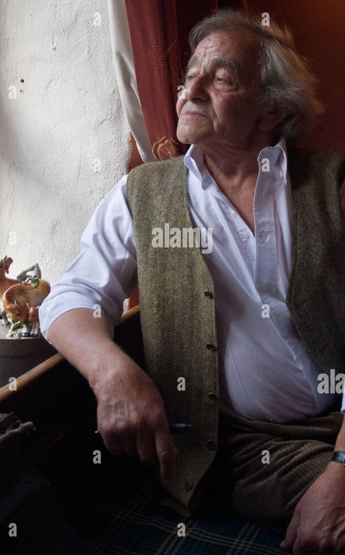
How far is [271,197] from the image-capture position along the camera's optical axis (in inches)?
55.1

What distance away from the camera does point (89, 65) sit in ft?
5.80

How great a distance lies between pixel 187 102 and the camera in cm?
145

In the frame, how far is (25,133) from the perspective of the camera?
6.06 ft

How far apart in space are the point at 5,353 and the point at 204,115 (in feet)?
2.35

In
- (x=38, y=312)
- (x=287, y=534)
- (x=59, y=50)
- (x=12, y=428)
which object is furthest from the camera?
(x=59, y=50)

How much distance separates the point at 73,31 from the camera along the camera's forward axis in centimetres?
177

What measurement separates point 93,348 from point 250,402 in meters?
0.38

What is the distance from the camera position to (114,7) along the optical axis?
5.32 ft

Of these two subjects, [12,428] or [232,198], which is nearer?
[12,428]

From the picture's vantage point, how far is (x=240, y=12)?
5.33 ft

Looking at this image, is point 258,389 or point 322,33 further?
point 322,33

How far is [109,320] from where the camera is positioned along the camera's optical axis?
4.53 ft

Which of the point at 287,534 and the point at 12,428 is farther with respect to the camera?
the point at 287,534

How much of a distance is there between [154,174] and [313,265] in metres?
0.44

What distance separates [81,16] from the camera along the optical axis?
1753mm

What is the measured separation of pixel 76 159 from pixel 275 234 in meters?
0.75

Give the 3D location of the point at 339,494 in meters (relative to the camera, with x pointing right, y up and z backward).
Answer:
(0.31, -0.41, -1.15)

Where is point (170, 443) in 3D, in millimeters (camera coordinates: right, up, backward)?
(-3, -303, -1119)

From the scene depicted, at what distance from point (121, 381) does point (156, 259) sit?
33 cm

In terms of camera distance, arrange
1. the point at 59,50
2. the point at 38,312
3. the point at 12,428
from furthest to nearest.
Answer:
1. the point at 59,50
2. the point at 38,312
3. the point at 12,428

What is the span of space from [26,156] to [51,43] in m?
0.34

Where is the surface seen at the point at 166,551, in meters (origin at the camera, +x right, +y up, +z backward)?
(-0.01, -0.51, -1.15)
